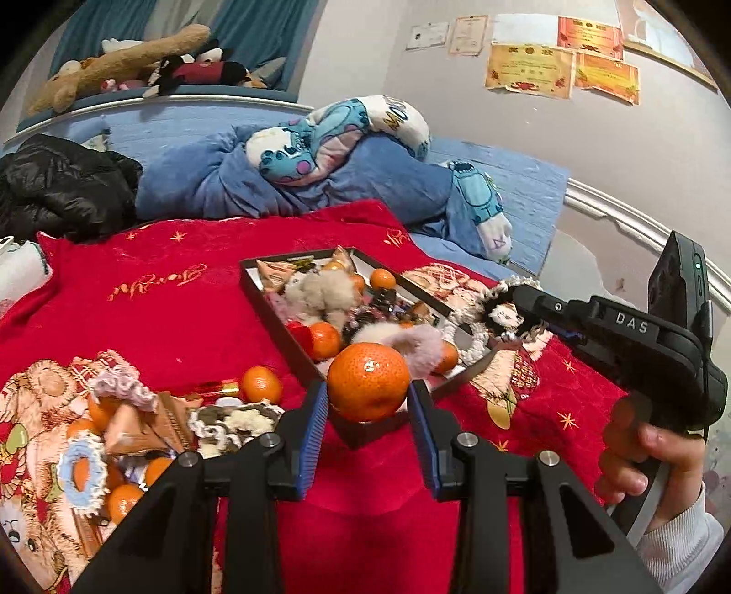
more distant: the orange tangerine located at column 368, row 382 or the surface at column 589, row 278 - The surface at column 589, row 278
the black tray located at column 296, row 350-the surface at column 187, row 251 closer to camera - The black tray located at column 296, row 350
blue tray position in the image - Blue tray not found
